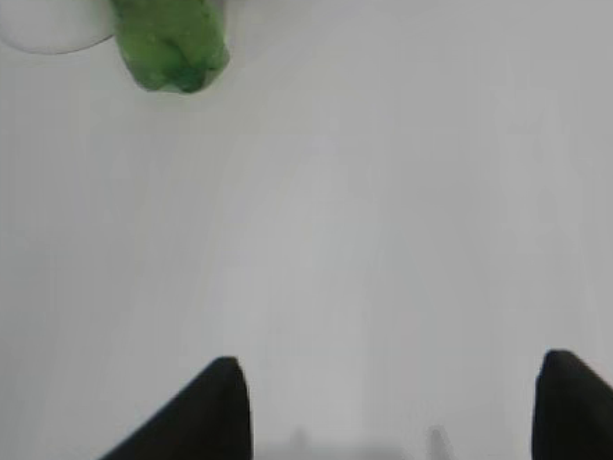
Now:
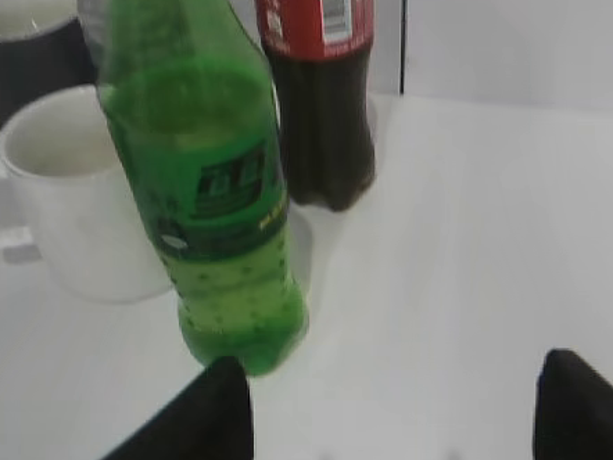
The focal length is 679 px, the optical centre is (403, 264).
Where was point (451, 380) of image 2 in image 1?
[353, 84]
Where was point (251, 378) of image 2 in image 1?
[187, 96]
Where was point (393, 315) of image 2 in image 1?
[301, 46]
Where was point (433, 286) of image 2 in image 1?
[333, 25]
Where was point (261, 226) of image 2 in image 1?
out of view
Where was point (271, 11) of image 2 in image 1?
out of view
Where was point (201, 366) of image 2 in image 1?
[143, 91]
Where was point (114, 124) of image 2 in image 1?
out of view
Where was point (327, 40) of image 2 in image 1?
out of view
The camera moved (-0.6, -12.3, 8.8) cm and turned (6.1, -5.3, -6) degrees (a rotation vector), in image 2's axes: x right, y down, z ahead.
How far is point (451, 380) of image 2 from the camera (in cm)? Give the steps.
Match in image 1: (353, 84)
Lens distortion: small
Corrected for the turn = (353, 84) rotated by (-6.1, 5.3, 6) degrees = (431, 159)
Parallax in y = 159 - 380 = -221 px
Pixels from centre = 159 - 264 = -105 px
Depth = (focal length * move down - pixels from centre * move ahead) / parallax = (679 * (-12.3) - (-105) * 8.8) / (-221) = (-8351.7 - (-924)) / (-221) = -7427.7 / (-221) = 33.6 cm
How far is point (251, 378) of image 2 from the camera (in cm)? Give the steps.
Match in image 1: (187, 96)
Lens distortion: small
Corrected for the turn = (187, 96) rotated by (-6.1, 5.3, 6) degrees = (272, 157)
Parallax in y = 157 - 378 = -221 px
Pixels from centre = 157 - 264 = -107 px
Depth = (focal length * move down - pixels from centre * move ahead) / parallax = (679 * (-12.3) - (-107) * 8.8) / (-221) = (-8351.7 - (-941.6)) / (-221) = -7410.1 / (-221) = 33.5 cm
